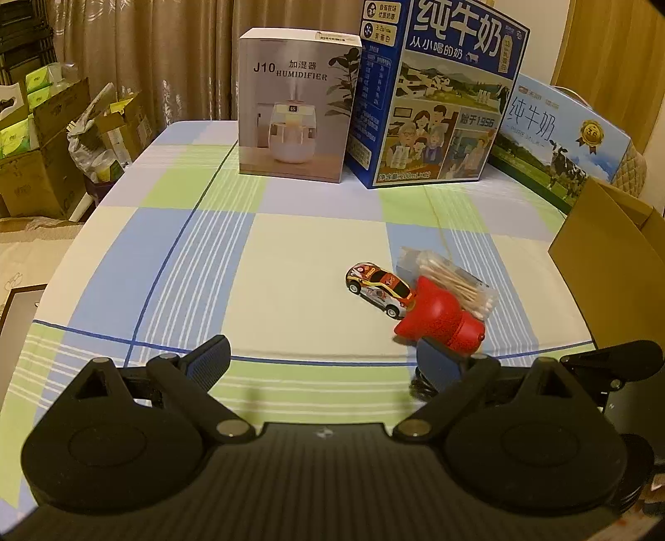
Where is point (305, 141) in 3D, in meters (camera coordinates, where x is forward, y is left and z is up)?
(0.354, 0.022, 0.147)

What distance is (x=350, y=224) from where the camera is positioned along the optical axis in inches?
13.38

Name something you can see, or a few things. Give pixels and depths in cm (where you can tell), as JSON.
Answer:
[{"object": "desk", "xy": [291, 291], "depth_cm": 26.5}, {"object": "cardboard box", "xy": [603, 266]}]

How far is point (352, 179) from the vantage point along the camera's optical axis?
40.8cm

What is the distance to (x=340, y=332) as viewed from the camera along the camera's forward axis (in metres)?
0.24

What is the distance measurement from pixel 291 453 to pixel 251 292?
21.5 cm

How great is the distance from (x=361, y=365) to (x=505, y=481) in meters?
0.19

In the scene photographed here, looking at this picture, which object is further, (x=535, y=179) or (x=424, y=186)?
(x=535, y=179)

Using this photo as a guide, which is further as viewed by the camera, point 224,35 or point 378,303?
point 224,35

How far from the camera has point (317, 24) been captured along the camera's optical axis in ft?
3.38

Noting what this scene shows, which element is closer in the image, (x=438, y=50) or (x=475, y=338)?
(x=475, y=338)

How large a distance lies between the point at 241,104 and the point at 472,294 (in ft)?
1.03

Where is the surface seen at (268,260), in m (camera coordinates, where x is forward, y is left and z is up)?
(0.287, 0.052, 0.003)

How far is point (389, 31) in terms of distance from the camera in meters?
0.26

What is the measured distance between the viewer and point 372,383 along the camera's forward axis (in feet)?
0.70

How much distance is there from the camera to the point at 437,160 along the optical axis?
0.40 m

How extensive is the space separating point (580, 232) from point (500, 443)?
379 millimetres

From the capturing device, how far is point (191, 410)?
65 mm
